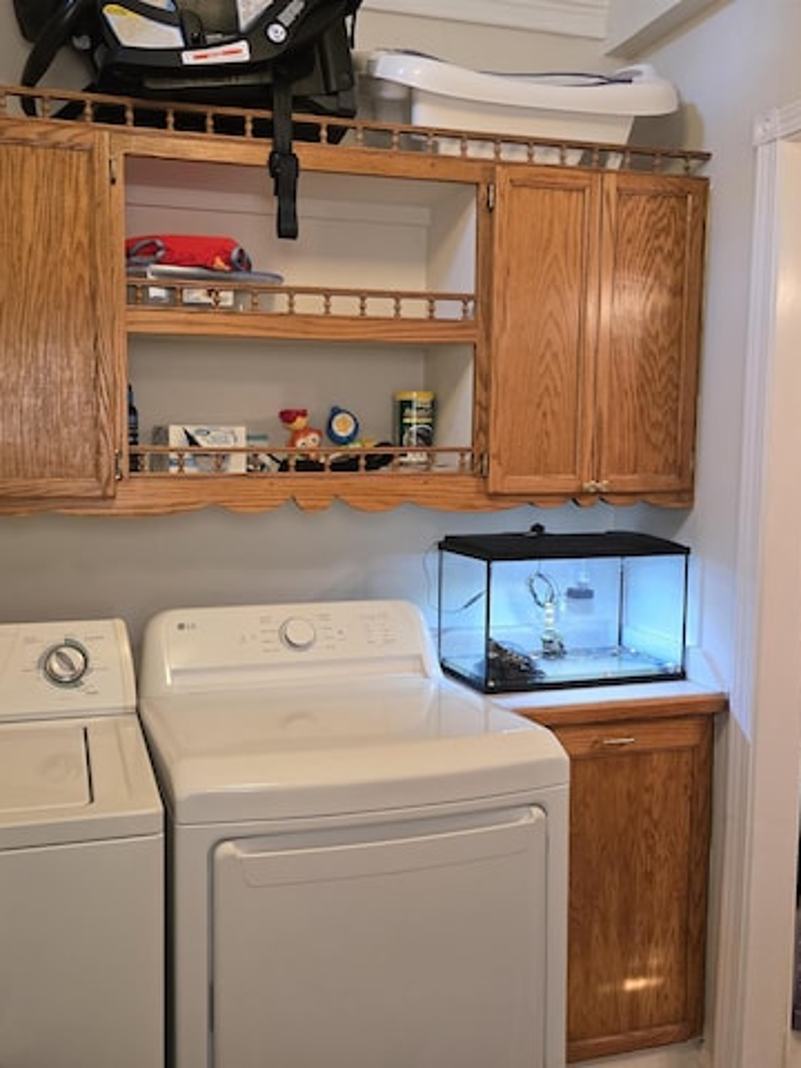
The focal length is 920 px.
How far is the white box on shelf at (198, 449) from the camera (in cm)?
197.7
